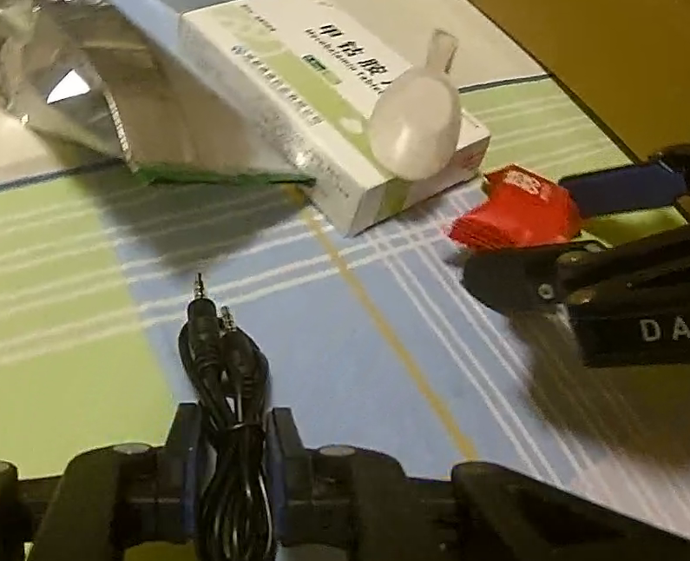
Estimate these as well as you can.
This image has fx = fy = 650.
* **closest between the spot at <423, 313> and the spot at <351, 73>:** the spot at <423, 313>
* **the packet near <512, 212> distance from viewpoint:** 22.0 cm
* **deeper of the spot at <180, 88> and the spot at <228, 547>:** the spot at <180, 88>
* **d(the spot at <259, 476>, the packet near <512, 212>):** 12.9 cm
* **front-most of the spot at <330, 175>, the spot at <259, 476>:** the spot at <259, 476>
